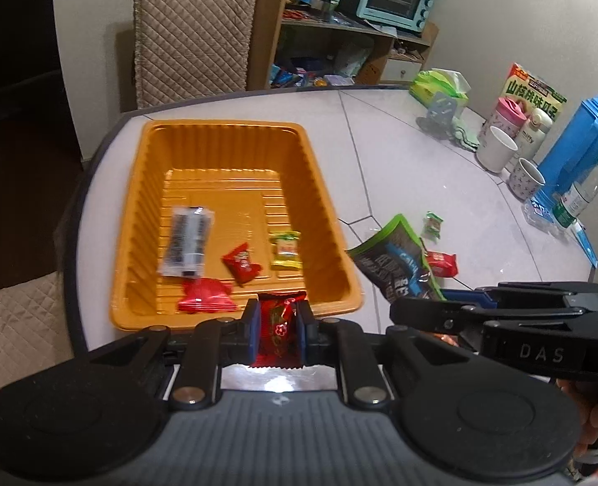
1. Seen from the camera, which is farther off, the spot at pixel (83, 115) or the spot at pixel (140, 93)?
The spot at pixel (83, 115).
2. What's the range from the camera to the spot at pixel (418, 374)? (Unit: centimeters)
Around 6.8 centimeters.
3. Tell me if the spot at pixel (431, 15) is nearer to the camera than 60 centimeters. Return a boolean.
False
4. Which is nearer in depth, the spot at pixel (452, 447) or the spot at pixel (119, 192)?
The spot at pixel (452, 447).
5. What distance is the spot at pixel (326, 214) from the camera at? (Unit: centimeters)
Around 32.2 centimeters.
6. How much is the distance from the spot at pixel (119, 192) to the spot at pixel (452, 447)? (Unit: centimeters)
Around 42.2 centimeters.
